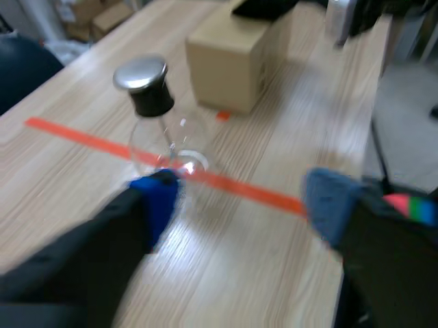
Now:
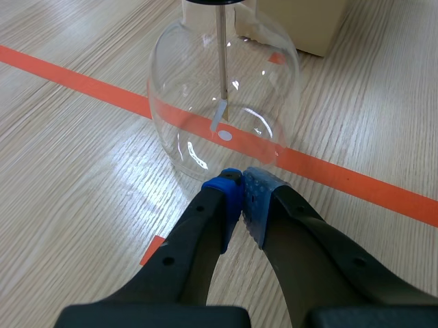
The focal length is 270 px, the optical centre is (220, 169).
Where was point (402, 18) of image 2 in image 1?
[305, 83]
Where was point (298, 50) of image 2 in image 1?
[233, 111]
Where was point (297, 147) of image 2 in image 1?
[224, 174]
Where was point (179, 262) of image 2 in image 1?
on the gripper
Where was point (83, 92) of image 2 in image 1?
[99, 148]
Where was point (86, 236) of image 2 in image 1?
hidden
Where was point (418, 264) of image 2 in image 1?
[281, 234]
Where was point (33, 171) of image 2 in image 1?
[73, 197]
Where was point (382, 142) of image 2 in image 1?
[275, 167]
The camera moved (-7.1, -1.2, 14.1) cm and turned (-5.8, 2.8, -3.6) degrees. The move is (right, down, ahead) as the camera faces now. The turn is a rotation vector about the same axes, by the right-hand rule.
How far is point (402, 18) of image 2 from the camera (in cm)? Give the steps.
Same point in image 1: (305, 83)
Lens distortion: small
With the camera's turn undone = (305, 83) rotated by (5.8, -2.8, 3.6) degrees = (300, 59)
Disparity in x = 300 - 402 = -102 px
Pixels from centre = 300 - 220 = 80 px
Depth = (focal length * move right - pixels from centre * move ahead) / disparity = (270 * (-7.1) - 80 * 14.1) / (-102) = (-1917 - 1128) / (-102) = -3045 / (-102) = 29.9 cm
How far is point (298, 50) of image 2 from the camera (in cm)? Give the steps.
Same point in image 1: (233, 111)
Lens distortion: small
With the camera's turn undone = (233, 111) rotated by (5.8, -2.8, 3.6) degrees = (225, 82)
Disparity in x = 225 - 298 = -73 px
Pixels from centre = 225 - 220 = 5 px
Depth = (focal length * move right - pixels from centre * move ahead) / disparity = (270 * (-7.1) - 5 * 14.1) / (-73) = (-1917 - 70.5) / (-73) = -1987.5 / (-73) = 27.2 cm
